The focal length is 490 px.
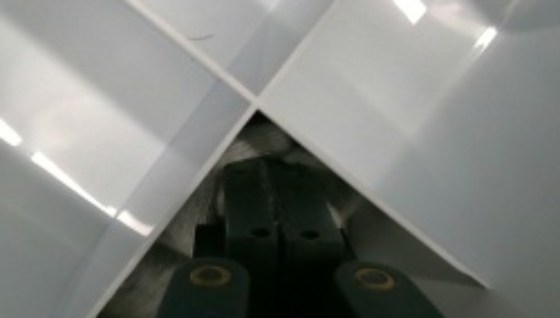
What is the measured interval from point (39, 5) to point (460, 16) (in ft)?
0.37

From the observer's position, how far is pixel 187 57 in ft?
0.42

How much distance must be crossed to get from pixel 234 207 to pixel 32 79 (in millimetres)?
74

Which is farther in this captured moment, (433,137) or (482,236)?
(433,137)

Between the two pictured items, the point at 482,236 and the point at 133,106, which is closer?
the point at 482,236

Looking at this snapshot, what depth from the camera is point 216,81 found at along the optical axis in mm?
131

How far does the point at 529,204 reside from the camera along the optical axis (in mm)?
103

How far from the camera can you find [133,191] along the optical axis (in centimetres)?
13.4

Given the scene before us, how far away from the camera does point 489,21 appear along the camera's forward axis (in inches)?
5.65

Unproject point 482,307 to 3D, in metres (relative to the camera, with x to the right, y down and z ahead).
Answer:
(0.038, 0.029, 0.097)

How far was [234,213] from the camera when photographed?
82mm

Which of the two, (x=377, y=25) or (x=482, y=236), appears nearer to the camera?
(x=482, y=236)

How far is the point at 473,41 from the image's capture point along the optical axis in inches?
5.67

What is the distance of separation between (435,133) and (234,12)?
0.06 m

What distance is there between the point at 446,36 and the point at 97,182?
0.10 m

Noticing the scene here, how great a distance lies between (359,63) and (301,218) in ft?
0.23

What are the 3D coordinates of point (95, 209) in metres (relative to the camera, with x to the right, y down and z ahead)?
(-0.053, 0.014, 0.133)

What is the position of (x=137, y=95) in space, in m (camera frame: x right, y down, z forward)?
(-0.038, -0.017, 0.128)

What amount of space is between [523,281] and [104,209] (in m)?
0.10

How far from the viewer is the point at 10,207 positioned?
0.419 ft

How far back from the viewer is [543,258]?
9.4 cm
